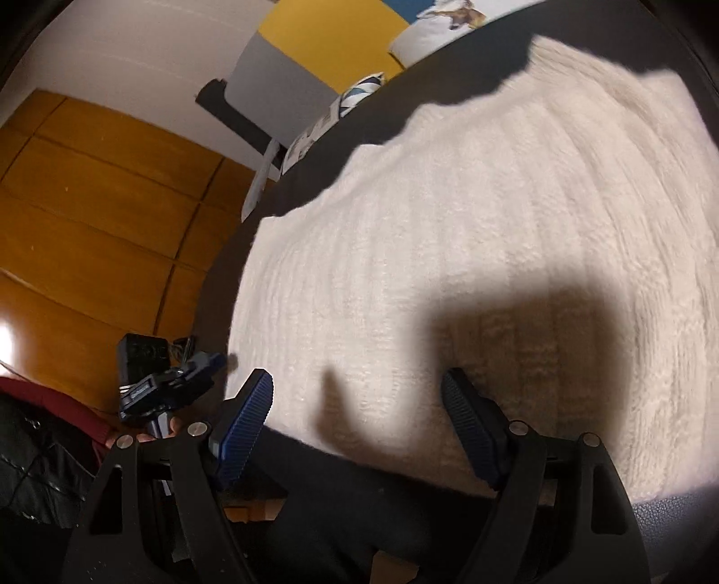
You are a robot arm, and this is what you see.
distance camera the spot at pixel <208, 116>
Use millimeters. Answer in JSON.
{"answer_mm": 1098}

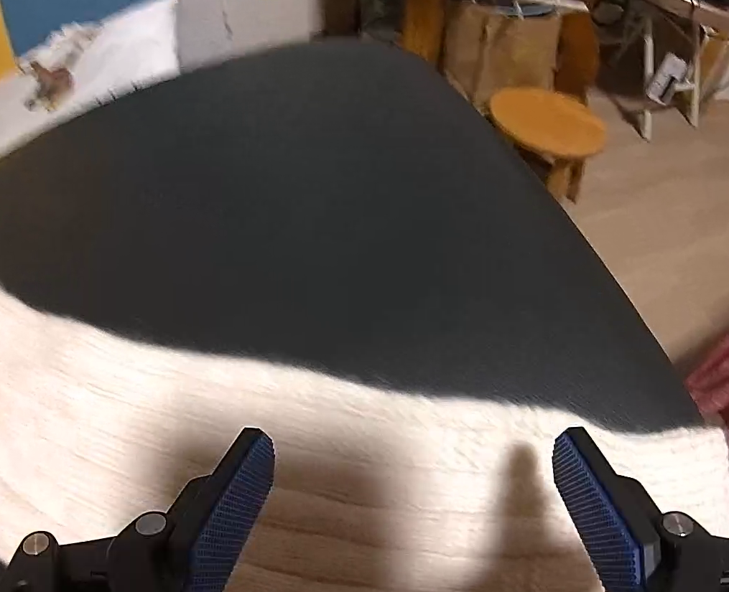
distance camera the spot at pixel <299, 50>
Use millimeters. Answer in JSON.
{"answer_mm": 329}

